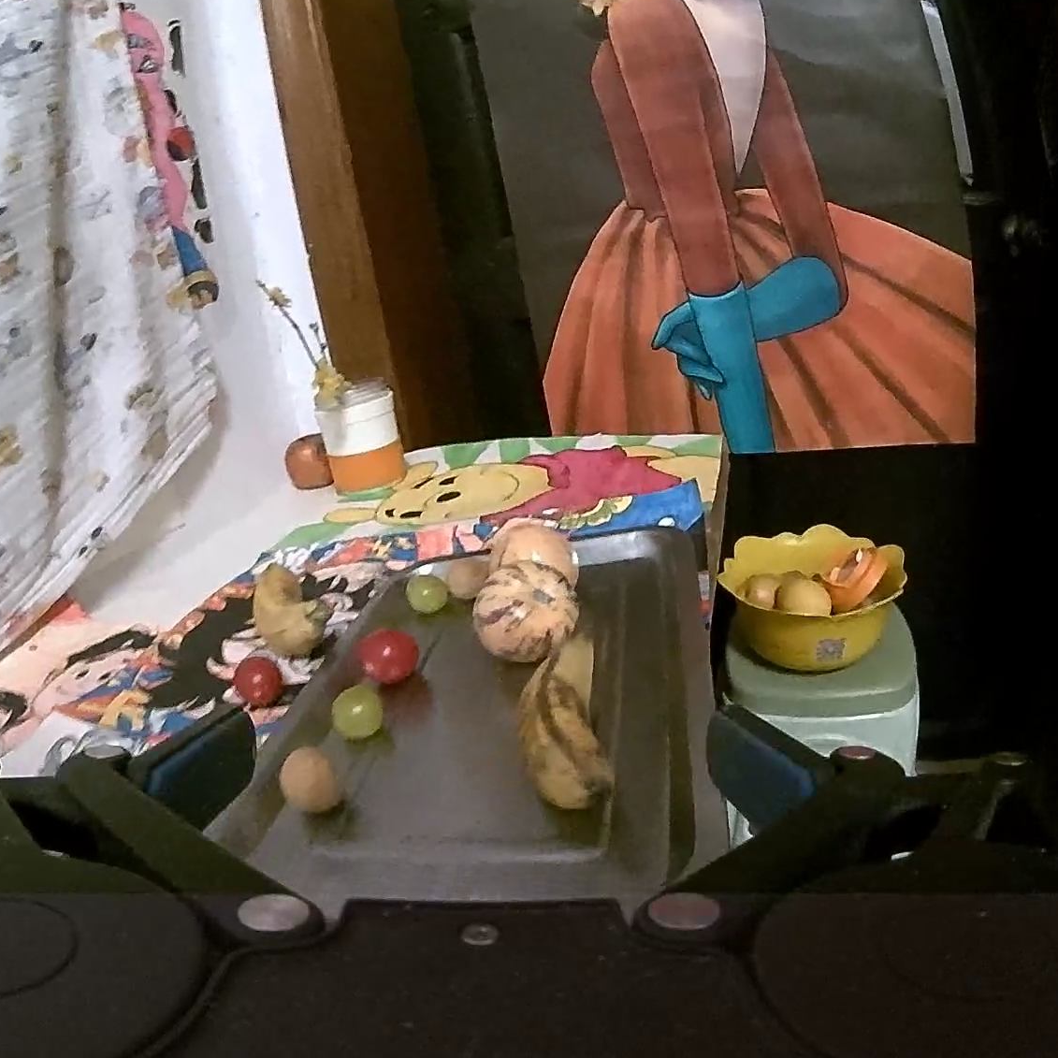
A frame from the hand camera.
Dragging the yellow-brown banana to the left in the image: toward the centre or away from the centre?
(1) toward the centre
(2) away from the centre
2
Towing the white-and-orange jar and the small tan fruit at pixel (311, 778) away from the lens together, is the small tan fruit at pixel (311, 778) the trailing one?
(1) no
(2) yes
2
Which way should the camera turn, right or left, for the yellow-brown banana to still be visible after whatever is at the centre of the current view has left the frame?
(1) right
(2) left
2
